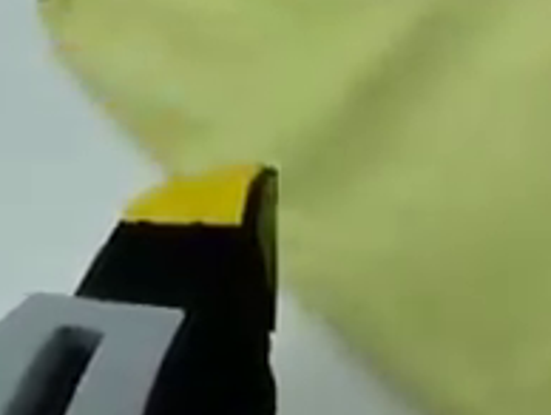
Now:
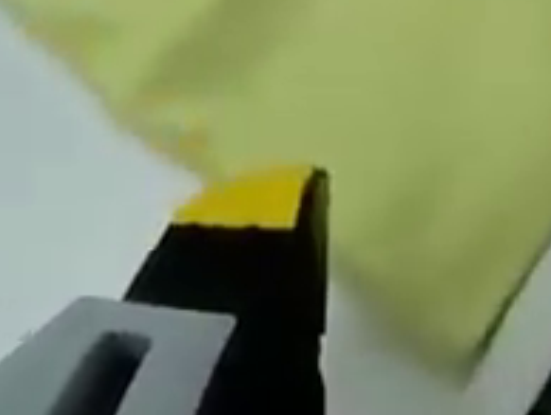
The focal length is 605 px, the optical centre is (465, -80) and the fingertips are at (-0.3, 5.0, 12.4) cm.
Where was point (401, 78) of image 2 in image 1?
[499, 217]
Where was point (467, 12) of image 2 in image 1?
out of view
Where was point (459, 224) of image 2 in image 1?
[546, 360]
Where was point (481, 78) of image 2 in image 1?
out of view
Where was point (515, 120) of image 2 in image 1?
out of view
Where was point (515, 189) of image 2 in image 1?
out of view
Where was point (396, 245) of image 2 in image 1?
[490, 379]
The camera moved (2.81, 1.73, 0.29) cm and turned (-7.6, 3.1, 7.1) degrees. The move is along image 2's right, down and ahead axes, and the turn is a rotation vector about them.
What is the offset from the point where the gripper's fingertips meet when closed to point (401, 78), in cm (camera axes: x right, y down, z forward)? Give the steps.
Match in image 1: (499, 217)
Lens distortion: too large to triangulate
Depth: about 16.6 cm
Right of the camera = (x - centre x) * depth / focal length = (401 - 465) * 16.6 / 605 = -1.8 cm
Down from the camera = (y - centre y) * depth / focal length = (78 - (-80)) * 16.6 / 605 = 4.3 cm
Offset = (right, down, depth) - fingertips = (-1.8, 4.3, 16.6) - (-0.3, 5.0, 12.4) = (-1.5, -0.7, 4.2) cm
Is that point where the fingertips would close? no
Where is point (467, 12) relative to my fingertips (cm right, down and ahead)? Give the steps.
Match in image 1: out of view, so can't triangulate
Depth: about 18.3 cm
Right of the camera = (x - centre x) * depth / focal length = (467 - 465) * 18.3 / 605 = 0.1 cm
Down from the camera = (y - centre y) * depth / focal length = (12 - (-80)) * 18.3 / 605 = 2.8 cm
Offset = (right, down, depth) - fingertips = (0.1, 2.8, 18.3) - (-0.3, 5.0, 12.4) = (0.4, -2.2, 5.9) cm
Is that point where the fingertips would close? no
